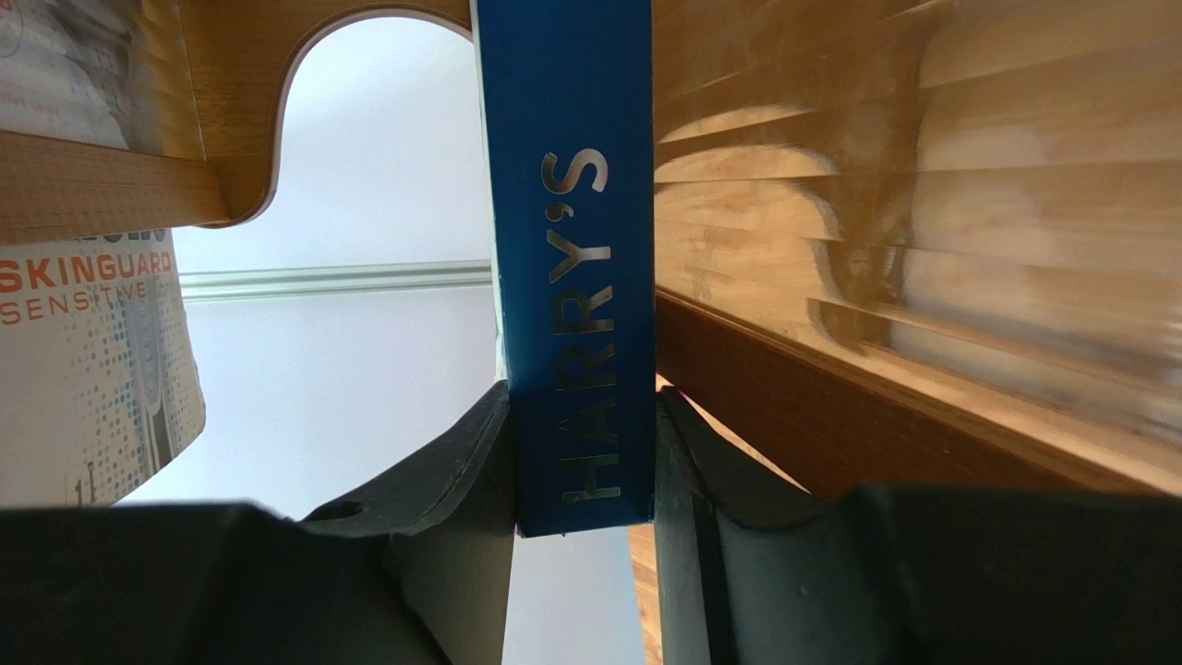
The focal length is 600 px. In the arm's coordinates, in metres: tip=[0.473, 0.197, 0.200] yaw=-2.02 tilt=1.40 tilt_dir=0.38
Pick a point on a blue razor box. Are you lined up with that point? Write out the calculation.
Blue razor box: at (564, 49)
Spot straight below the gripper: (581, 399)
Error right in the image: about 0.030 m (as if seen from straight overhead; perspective puts the point's pixel left of the landing spot)
Error up in the image: about 0.073 m
Image right, in the arm's axes = (cos(yaw), sin(yaw)) = (cos(-2.02), sin(-2.02)) = (-0.434, -0.901)
Image up, in the arm's axes = (-sin(yaw), cos(yaw)) = (0.901, -0.434)
Move = error right * image right + error up * image up = 0.030 * (-0.434, -0.901) + 0.073 * (0.901, -0.434) = (0.053, -0.059) m
Target = tip + move = (0.473, 0.197) + (0.053, -0.059) = (0.526, 0.138) m
Distance to move = sqrt(0.053^2 + (-0.059)^2) = 0.079 m
Lined up (within 0.02 m)? 0.079 >= 0.02, so no
